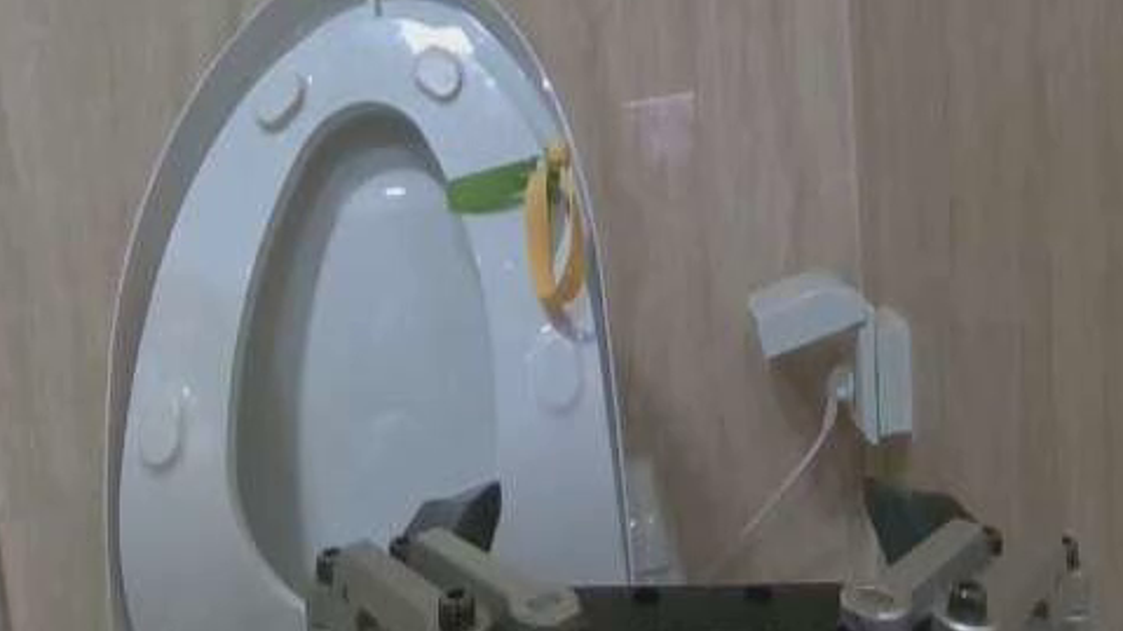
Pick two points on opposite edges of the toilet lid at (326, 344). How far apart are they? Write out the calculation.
True span ≈ 37.6 cm
Endpoints: (110, 370), (604, 312)
Span in pixels = sqrt((604 - 110)^2 + (370 - 312)^2) = 497 px
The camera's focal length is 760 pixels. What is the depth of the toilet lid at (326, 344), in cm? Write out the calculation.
Depth = focal length * true span / span in pixels = 760 * 37.6 / 497 = 57.5 cm
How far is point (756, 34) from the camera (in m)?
0.91
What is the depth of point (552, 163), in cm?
57.3
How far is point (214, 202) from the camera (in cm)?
60.1
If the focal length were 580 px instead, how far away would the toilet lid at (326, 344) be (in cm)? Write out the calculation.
Depth = focal length * true span / span in pixels = 580 * 37.6 / 497 = 43.9 cm
